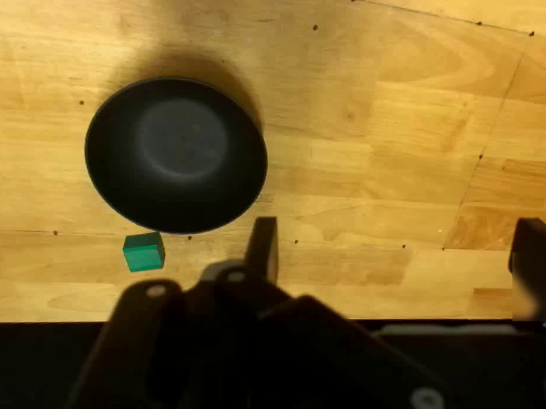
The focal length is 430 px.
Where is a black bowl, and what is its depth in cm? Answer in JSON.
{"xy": [176, 155], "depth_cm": 48.6}
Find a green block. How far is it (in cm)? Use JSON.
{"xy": [143, 252], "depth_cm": 52.5}
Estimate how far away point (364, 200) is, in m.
0.567
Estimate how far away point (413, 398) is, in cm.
6.7
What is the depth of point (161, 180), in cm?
49.6
